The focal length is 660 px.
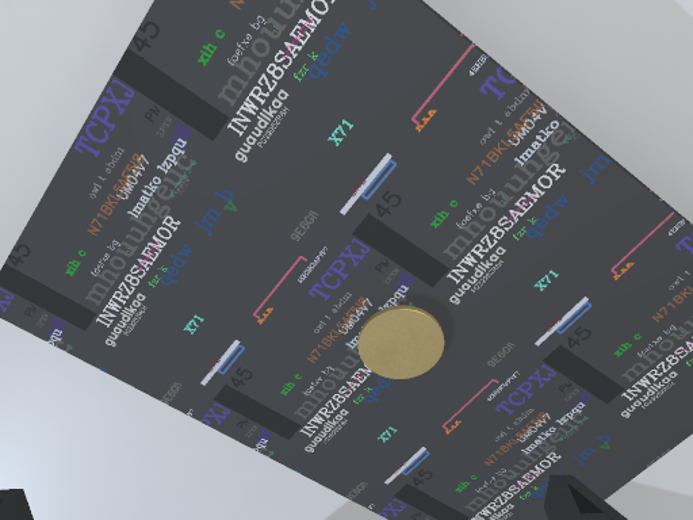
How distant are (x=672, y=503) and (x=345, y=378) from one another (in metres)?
0.13

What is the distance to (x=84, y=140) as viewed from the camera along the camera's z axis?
0.484 feet

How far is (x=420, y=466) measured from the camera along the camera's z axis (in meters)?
0.20

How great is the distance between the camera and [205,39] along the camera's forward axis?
0.450ft

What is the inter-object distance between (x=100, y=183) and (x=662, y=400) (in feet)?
0.52

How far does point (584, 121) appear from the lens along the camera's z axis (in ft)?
0.53

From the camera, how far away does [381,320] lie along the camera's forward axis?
16.9 centimetres

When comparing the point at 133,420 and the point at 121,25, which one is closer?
the point at 121,25

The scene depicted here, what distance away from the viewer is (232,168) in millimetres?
151

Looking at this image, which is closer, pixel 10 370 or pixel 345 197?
pixel 345 197

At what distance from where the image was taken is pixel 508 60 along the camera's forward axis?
0.503ft

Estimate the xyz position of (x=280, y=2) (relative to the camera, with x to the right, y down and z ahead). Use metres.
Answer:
(-0.013, -0.052, 0.134)

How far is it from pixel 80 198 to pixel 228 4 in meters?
0.06

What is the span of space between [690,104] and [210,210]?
0.385ft

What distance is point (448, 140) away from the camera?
0.15m

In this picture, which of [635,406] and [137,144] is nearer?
[137,144]

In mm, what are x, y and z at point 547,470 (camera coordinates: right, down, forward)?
(60, 63, 197)
